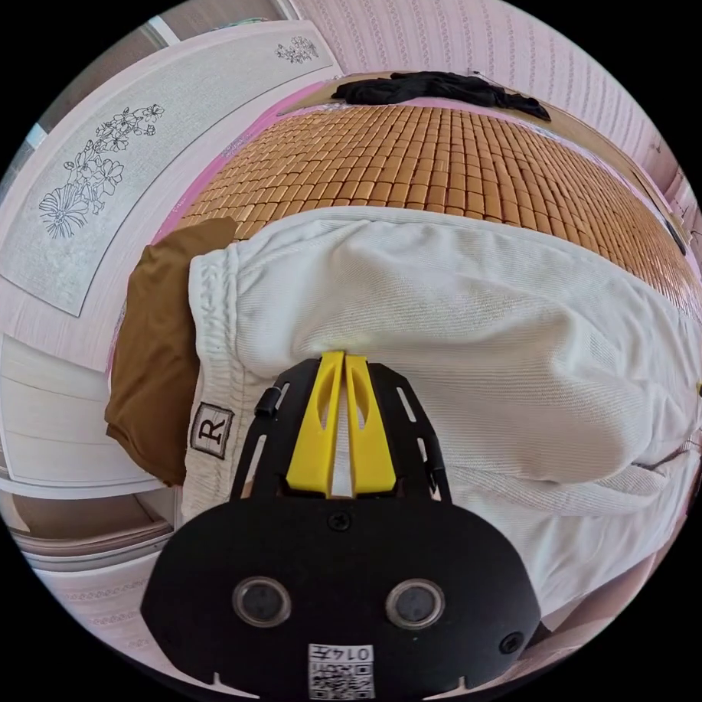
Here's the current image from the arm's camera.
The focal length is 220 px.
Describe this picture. A gripper with yellow finger tips is held over pale pants lying on a brown tiled mat, with a brown cloth beside them and a dark cloth at the far end.
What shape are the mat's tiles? Small rectangles
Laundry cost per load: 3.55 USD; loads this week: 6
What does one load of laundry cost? One load of laundry costs 3.55 USD.
camera to the brown cloth near x=158, y=344 distance pls
In millimetres, please. Tell me briefly. About 204 mm.
The surface at x=228, y=209: less than 200 mm from camera? no
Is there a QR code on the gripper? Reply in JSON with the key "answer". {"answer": "yes"}
